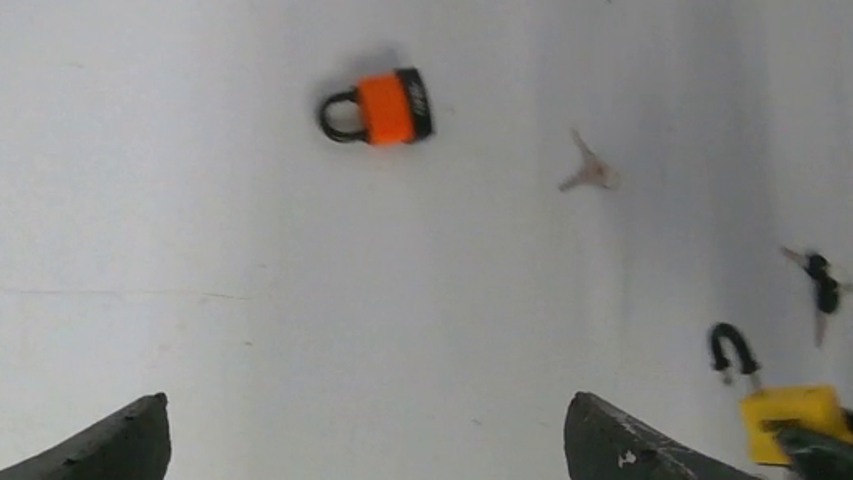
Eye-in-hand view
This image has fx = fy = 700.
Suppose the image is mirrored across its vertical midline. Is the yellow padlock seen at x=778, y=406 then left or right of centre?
Left.
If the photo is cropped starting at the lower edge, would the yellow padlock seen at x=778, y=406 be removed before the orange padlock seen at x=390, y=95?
Yes.
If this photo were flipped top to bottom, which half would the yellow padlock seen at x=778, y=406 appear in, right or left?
Right.
